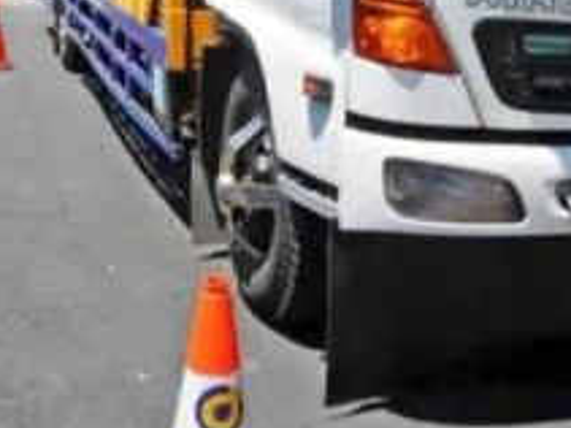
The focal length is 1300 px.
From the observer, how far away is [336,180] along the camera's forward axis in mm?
3751

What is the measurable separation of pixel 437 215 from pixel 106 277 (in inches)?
93.4

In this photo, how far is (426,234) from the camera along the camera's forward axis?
12.1 ft

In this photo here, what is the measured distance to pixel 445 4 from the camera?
138 inches

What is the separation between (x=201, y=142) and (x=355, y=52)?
166 centimetres

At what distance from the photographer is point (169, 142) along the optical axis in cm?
588

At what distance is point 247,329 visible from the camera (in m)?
4.90

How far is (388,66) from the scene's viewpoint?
3589 millimetres

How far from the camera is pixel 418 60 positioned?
356 centimetres

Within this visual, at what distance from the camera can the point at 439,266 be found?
12.5 ft

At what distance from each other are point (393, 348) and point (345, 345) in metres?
0.15

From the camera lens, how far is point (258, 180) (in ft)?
15.5

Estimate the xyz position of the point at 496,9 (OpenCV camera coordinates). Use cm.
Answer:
(58, -56, 350)

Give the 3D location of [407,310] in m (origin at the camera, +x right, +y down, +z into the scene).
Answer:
(0.37, 0.29, 3.89)

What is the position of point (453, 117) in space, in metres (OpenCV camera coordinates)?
(0.47, -0.27, 3.60)
